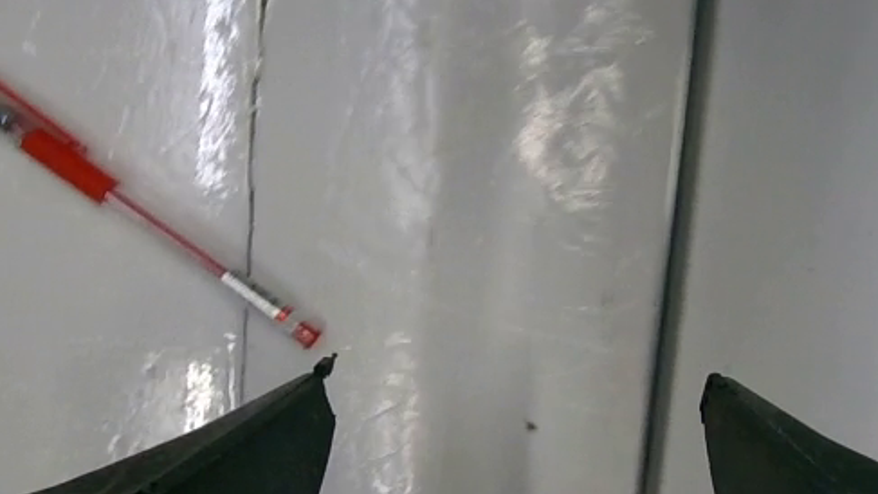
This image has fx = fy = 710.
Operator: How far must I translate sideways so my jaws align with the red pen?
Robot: left 0.168 m
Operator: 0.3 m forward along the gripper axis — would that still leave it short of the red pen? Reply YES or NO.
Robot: NO
